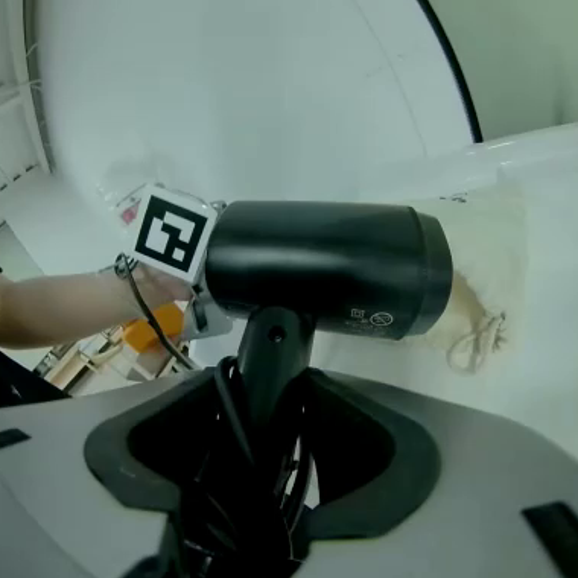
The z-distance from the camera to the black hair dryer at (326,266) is 10.3 centimeters.
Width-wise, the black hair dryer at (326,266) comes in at 6.5 centimeters.
